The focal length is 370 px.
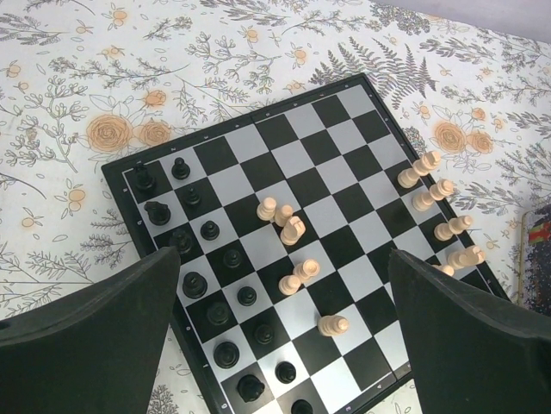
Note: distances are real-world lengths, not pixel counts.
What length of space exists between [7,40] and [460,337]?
1.473 feet

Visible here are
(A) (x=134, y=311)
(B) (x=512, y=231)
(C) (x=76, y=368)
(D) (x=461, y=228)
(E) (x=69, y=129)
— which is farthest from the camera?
(B) (x=512, y=231)

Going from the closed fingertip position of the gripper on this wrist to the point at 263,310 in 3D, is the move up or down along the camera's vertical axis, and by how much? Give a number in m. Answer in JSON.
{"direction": "down", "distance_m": 0.064}

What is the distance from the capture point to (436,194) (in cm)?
32.6

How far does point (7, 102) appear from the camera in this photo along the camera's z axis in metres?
0.34

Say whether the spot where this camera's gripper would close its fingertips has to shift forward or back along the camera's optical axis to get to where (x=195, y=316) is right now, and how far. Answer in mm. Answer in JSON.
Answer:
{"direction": "forward", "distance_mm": 144}

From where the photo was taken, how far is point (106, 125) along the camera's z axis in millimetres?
351

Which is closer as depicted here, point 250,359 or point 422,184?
point 250,359

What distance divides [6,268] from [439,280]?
1.066 ft

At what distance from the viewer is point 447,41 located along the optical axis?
18.20 inches

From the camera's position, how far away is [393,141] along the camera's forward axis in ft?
1.24

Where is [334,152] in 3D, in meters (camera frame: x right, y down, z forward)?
(0.058, -0.054, 0.362)

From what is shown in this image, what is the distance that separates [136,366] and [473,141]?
42.8 centimetres

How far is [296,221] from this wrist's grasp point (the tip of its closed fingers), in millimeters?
146

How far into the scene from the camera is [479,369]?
78mm

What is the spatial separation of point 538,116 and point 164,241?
0.47m

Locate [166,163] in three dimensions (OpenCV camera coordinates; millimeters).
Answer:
(-96, -38, 331)

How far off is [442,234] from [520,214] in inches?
5.00

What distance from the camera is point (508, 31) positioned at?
48.7 cm

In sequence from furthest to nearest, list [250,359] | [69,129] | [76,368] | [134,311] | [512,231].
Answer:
1. [512,231]
2. [69,129]
3. [250,359]
4. [134,311]
5. [76,368]

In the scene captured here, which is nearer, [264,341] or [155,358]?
[155,358]

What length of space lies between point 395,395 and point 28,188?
36.0 centimetres

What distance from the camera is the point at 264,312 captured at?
0.30 m

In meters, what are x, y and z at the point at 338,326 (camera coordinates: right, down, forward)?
(0.046, 0.087, 0.267)

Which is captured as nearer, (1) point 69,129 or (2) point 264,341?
(2) point 264,341

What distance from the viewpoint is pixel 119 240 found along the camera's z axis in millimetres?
319

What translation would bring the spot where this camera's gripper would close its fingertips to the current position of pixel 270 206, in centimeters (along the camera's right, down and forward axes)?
(-0.8, -2.1, 15.7)
